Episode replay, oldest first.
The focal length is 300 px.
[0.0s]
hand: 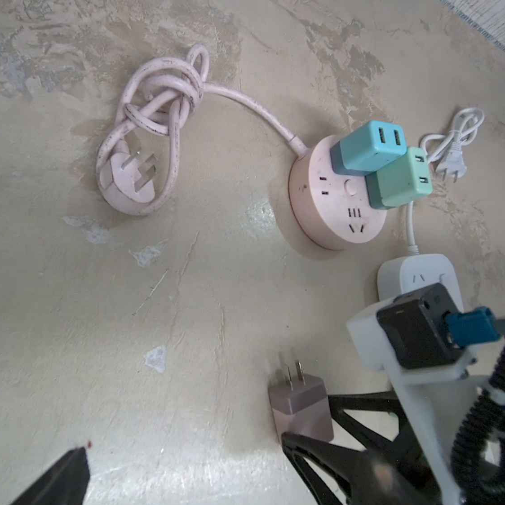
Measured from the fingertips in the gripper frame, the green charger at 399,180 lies 16 centimeters right, 3 centimeters up and 20 centimeters forward.
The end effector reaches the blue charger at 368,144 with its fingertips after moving 12 centimeters right, 6 centimeters up and 19 centimeters forward.
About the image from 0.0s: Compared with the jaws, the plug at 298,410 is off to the right.
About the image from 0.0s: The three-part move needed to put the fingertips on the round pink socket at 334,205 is 11 centimeters right, 1 centimeter up and 20 centimeters forward.
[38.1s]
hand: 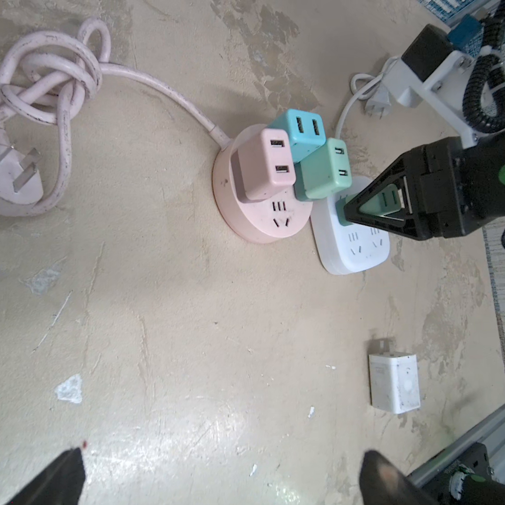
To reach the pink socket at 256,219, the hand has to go right.
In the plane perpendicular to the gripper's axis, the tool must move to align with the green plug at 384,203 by 16 centimeters right and 1 centimeter up.
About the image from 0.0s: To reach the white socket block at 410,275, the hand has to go right.
